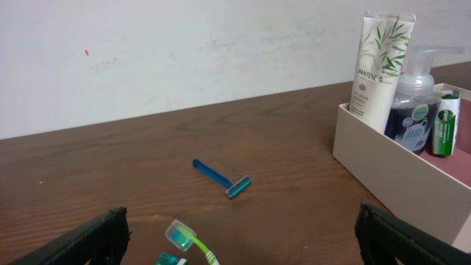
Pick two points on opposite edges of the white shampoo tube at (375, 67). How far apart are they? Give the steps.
Actual span: about 5.0 cm
Opposite edges: (357, 62), (399, 74)
Apparent span = sqrt((399 - 357)^2 + (74 - 62)^2) = 44 px
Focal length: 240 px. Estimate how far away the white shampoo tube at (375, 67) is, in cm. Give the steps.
Depth = focal length * actual span / apparent span = 240 * 5.0 / 44 = 27.3 cm
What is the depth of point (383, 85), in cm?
28.0
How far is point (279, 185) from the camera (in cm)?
34.7
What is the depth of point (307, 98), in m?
0.594
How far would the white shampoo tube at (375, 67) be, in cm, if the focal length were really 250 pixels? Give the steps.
Depth = focal length * actual span / apparent span = 250 * 5.0 / 44 = 28.4 cm
